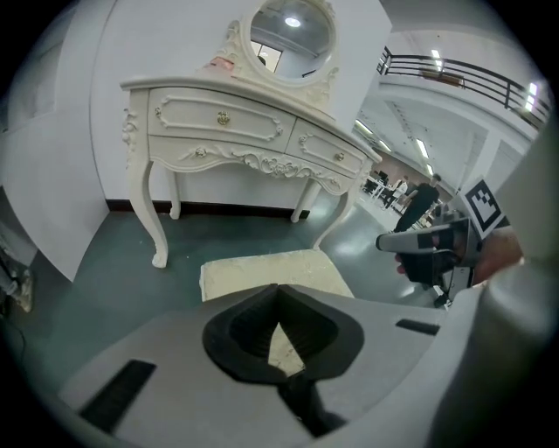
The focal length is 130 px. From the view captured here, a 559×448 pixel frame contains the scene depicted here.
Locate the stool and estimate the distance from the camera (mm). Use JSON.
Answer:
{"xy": [261, 268], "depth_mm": 281}

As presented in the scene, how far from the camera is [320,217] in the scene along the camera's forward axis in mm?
1452

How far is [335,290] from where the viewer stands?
0.302m

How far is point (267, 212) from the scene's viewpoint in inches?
43.41

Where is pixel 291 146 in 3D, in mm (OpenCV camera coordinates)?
(39, -246, 391)

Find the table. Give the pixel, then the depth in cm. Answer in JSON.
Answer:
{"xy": [235, 131], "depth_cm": 29.7}

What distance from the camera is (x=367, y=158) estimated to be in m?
0.503

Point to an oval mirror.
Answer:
(293, 31)

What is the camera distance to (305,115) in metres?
0.320

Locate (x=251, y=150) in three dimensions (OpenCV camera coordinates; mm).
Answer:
(-81, -212, 358)

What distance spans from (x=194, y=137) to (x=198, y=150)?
36mm

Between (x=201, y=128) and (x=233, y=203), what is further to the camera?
(x=233, y=203)

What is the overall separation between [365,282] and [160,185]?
170.5cm

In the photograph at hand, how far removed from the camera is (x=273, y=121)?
1.040 ft

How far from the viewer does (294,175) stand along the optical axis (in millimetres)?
461

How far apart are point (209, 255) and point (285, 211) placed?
27.99 inches

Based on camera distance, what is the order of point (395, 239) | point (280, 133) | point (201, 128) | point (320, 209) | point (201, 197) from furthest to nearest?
point (320, 209) → point (201, 197) → point (280, 133) → point (201, 128) → point (395, 239)

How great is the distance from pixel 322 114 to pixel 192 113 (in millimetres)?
632

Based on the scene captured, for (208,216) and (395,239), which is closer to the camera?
(395,239)

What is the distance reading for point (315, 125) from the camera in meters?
0.358
